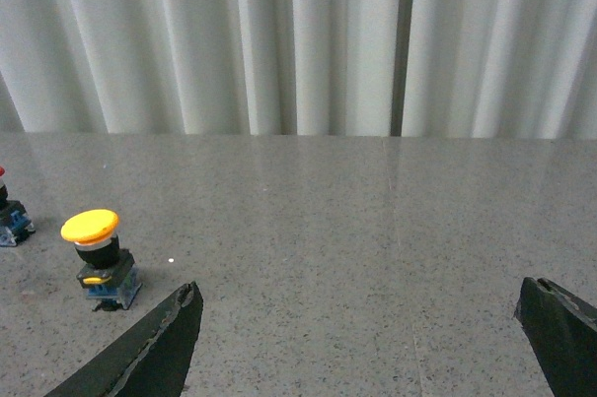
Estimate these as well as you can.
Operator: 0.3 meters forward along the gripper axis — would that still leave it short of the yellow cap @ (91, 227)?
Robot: no
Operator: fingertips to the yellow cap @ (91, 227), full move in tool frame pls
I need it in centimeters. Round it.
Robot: 17 centimeters to the left, then 9 centimeters down, then 16 centimeters forward
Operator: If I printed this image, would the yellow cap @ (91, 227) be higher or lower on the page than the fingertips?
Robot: higher
